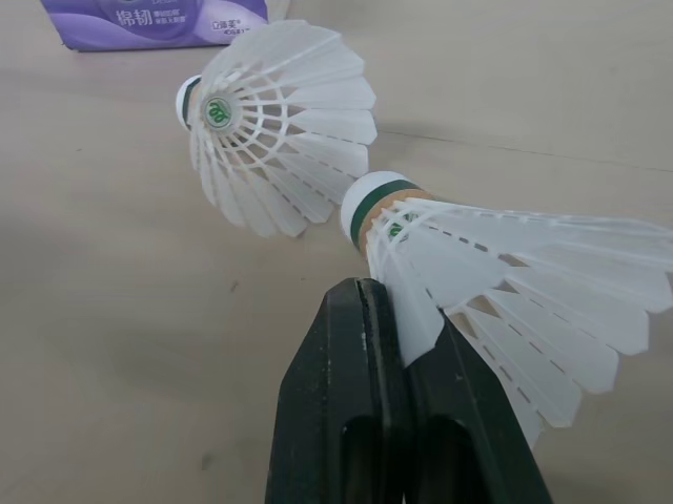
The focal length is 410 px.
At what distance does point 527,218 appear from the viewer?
100 millimetres

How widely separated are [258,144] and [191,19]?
0.386 feet

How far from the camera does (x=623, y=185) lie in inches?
5.37

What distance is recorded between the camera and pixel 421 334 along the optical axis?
0.070m

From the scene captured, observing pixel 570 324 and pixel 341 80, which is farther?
pixel 341 80

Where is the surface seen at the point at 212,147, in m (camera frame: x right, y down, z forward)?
(-0.044, -0.037, 0.146)

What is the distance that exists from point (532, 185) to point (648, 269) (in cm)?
5.6

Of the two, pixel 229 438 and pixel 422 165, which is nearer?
pixel 229 438

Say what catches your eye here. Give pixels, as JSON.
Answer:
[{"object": "held shuttlecock", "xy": [494, 264]}]

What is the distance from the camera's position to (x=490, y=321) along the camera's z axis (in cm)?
10.2

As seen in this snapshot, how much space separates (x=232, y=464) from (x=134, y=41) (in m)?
0.231

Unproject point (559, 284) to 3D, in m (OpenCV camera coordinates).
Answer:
(0.052, 0.007, 0.096)

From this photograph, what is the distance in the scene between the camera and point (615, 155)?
0.145 m

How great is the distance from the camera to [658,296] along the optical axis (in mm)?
88

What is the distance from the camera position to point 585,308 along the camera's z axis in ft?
0.302

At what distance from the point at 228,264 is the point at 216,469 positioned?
0.060 metres

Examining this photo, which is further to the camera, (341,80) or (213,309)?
(341,80)

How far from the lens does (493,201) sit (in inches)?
5.36
